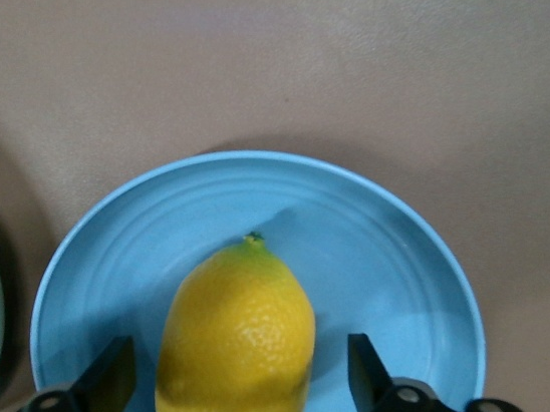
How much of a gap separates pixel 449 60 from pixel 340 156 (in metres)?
0.06

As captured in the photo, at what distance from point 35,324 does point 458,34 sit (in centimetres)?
21.0

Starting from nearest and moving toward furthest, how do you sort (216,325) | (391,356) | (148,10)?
1. (216,325)
2. (148,10)
3. (391,356)

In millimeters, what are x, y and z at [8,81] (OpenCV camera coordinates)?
(-114, -53, 162)

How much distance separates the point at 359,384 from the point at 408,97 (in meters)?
0.11

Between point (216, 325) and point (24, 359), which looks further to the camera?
point (24, 359)

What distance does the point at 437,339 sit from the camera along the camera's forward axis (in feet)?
0.55

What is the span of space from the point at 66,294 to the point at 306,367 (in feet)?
0.35

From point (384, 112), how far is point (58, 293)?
0.518ft

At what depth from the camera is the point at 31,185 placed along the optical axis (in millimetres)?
173

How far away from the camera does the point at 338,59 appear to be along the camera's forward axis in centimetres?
15.7

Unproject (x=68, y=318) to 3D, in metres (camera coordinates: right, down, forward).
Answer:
(-0.092, 0.050, 0.171)

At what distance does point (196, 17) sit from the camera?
0.15 m

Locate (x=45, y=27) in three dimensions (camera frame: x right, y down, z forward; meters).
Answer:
(-0.095, -0.074, 0.156)

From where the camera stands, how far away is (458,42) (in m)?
0.15

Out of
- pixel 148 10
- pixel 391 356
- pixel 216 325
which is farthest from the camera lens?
pixel 391 356

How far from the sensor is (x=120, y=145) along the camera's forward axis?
0.17m

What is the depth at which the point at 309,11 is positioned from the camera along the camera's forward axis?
152mm

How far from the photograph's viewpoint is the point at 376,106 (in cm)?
16.1

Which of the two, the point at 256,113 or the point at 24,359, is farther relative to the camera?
the point at 24,359

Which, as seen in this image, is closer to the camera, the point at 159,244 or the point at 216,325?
the point at 216,325

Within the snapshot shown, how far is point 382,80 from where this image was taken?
158 millimetres

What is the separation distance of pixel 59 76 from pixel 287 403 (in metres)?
0.16
